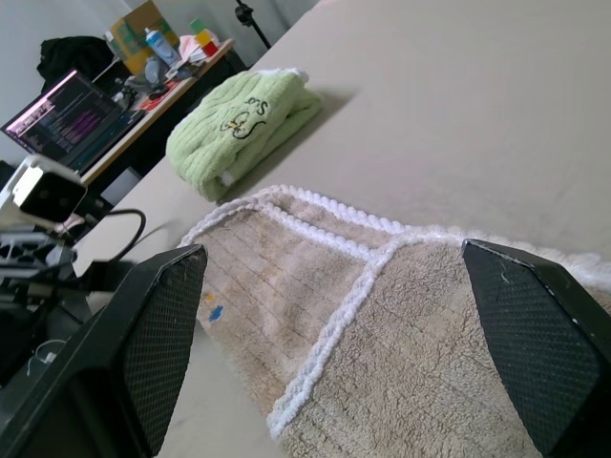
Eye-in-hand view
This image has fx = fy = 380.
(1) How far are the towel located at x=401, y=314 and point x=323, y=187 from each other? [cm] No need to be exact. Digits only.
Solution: 14
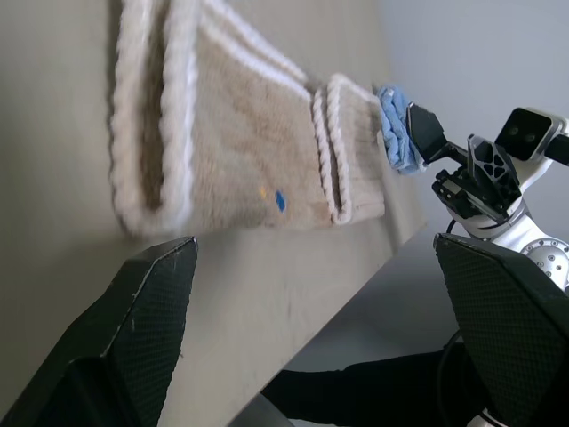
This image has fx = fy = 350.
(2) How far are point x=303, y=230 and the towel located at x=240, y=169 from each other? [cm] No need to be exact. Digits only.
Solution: 7
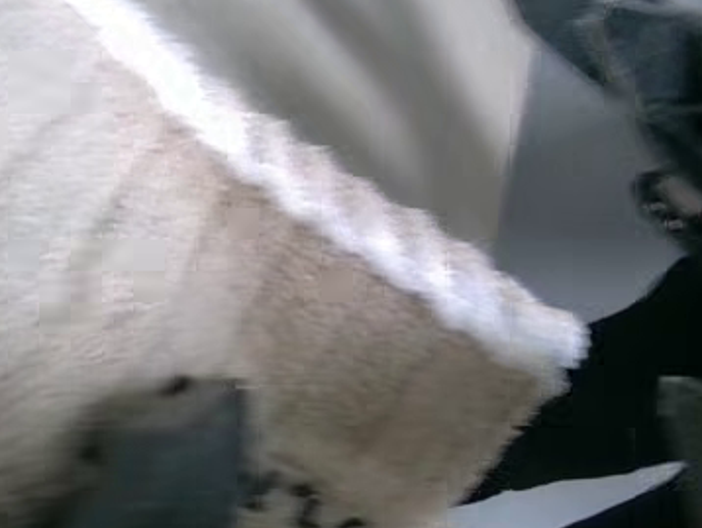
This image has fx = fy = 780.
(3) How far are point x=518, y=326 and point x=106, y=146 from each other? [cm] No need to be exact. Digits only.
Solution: 6
